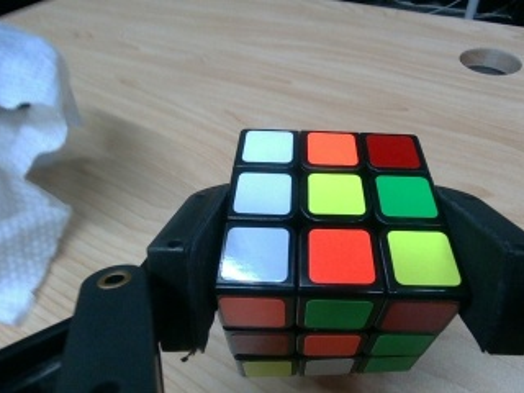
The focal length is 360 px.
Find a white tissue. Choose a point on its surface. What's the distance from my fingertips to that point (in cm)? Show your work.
Where the fingertips would meet: pixel (322, 217), depth ~ 11.2 cm
White tissue: pixel (7, 216), depth ~ 17.7 cm
Forward = object depth - fingertip depth = 17.7 - 11.2 = 6.5 cm
Right of the fingertips ~ -15.2 cm
Down from the fingertips ~ 0.4 cm
Distance = sqrt(forward**2 + right**2 + down**2) = sqrt(6.5**2 + (-15.2)**2 + 0.4**2) = 16.5 cm
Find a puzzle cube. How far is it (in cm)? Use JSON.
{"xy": [341, 287], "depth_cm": 7.4}
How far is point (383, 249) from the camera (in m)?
0.080
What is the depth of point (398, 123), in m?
0.253
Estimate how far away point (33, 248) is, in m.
0.186
